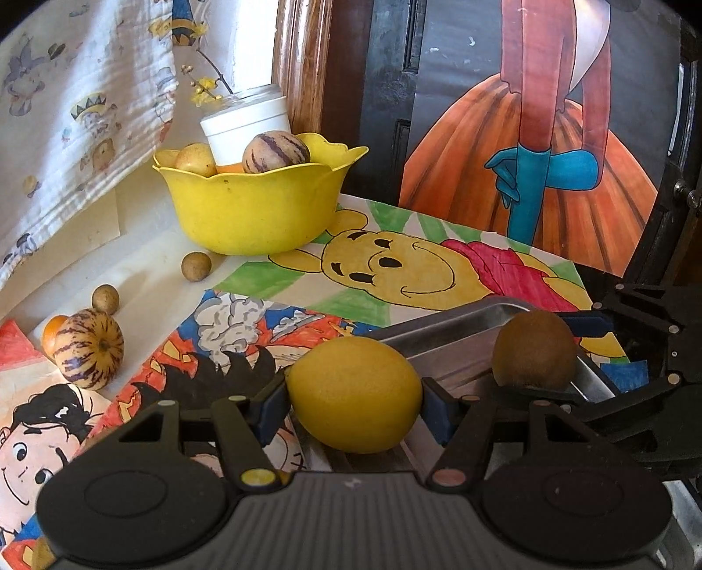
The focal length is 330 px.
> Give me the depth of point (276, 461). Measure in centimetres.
Approximately 14.9 centimeters.
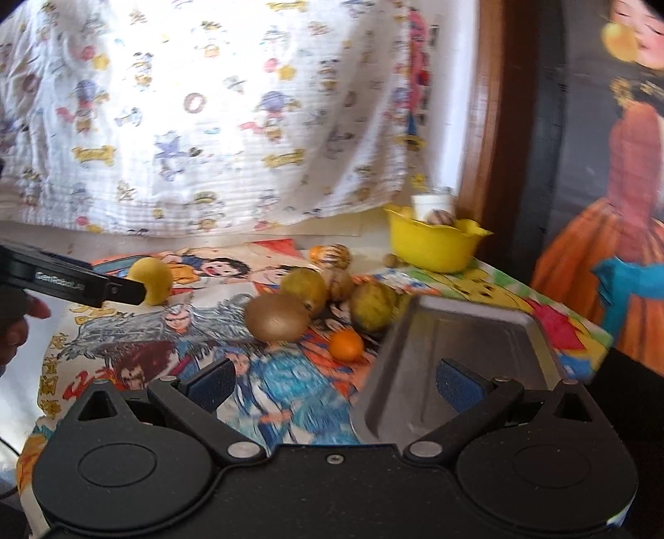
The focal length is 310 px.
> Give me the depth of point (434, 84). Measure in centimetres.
Approximately 61.1 centimeters.
